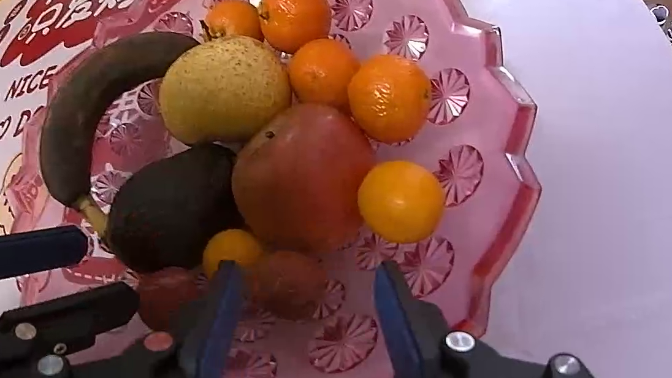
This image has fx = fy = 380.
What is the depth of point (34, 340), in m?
0.078
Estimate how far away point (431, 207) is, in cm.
13.5
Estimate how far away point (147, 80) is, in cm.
21.7
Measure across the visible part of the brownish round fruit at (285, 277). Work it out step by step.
Real span ≈ 2.8 cm
Edge pixels: (274, 313), (294, 251)
Span in the image = sqrt((294 - 274)^2 + (313 - 251)^2) = 65 px
